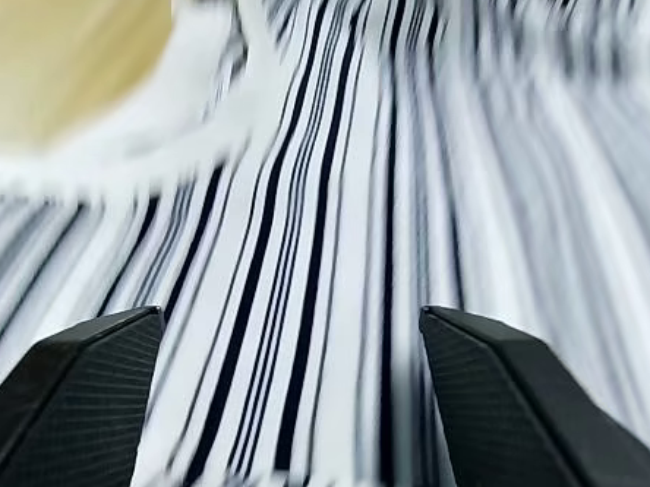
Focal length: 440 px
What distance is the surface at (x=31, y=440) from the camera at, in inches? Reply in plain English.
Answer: Looking through the camera, the surface at (x=31, y=440) is about 2 inches away.
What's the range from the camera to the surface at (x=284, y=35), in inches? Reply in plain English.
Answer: The z-distance from the camera to the surface at (x=284, y=35) is 9 inches.
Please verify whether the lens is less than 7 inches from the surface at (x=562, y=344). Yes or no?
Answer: Yes.
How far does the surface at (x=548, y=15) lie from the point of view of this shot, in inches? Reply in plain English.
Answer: From the lens, the surface at (x=548, y=15) is about 9 inches away.
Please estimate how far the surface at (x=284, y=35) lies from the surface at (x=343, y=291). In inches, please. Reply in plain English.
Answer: Measured point to point, the surface at (x=284, y=35) and the surface at (x=343, y=291) are 6 inches apart.
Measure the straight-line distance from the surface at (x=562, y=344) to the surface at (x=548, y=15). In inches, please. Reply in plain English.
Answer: A string stretched from the surface at (x=562, y=344) to the surface at (x=548, y=15) would measure 7 inches.
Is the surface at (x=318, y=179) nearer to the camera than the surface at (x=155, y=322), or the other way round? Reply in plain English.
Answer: Comparing how far the surface at (x=155, y=322) and the surface at (x=318, y=179) are from the camera, the nearer is the surface at (x=155, y=322).
